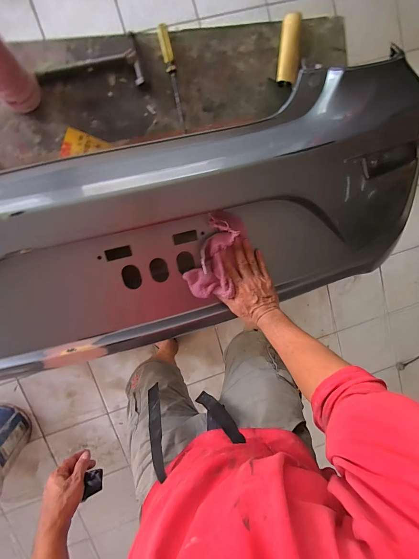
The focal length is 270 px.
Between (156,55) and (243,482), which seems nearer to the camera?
(243,482)

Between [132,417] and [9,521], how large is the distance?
1.27 meters

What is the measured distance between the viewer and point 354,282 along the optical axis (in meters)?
1.37

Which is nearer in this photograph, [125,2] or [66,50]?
[66,50]

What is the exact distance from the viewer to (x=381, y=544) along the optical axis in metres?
0.16

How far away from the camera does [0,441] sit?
101.5 centimetres

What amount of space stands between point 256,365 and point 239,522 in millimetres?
451

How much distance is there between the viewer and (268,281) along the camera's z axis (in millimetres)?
572

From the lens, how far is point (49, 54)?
53.2cm

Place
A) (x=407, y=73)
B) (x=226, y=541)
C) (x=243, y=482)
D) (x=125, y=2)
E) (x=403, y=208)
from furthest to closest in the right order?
(x=125, y=2) > (x=403, y=208) > (x=407, y=73) > (x=243, y=482) > (x=226, y=541)

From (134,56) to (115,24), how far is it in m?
0.79

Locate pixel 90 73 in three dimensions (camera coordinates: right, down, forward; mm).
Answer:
(-241, -414, 547)

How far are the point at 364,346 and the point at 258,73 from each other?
1.34 metres

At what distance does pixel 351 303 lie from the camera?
138.3 centimetres

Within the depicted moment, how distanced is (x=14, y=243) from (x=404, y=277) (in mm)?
1630

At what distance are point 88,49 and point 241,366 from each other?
0.78 m

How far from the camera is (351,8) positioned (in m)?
1.19

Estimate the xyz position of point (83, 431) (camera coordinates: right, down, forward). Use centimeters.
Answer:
(-58.4, 70.6, 126.2)

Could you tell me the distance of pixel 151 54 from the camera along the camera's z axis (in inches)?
21.67

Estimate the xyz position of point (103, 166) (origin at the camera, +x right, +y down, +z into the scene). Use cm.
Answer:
(-22.6, -24.1, 57.7)

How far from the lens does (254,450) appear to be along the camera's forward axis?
1.301ft

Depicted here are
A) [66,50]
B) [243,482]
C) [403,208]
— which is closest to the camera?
[243,482]

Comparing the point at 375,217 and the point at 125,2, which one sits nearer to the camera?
the point at 375,217
